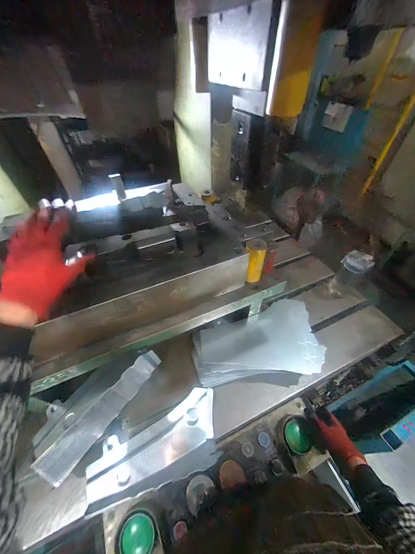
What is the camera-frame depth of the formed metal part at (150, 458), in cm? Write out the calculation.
Opposite edges: (85, 515), (213, 406)
Real span parallel to the image plane ≈ 39.4 cm
Span in pixels = sqrt((213 - 85)^2 + (515 - 406)^2) = 168 px
Focal length ≈ 200 px
Depth = focal length * real span / span in pixels = 200 * 39.4 / 168 = 46.9 cm
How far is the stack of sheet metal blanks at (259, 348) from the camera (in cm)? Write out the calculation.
Opposite edges: (194, 364), (325, 347)
Real span parallel to the image plane ≈ 37.9 cm
Span in pixels = sqrt((325 - 194)^2 + (364 - 347)^2) = 132 px
Depth = focal length * real span / span in pixels = 200 * 37.9 / 132 = 57.4 cm
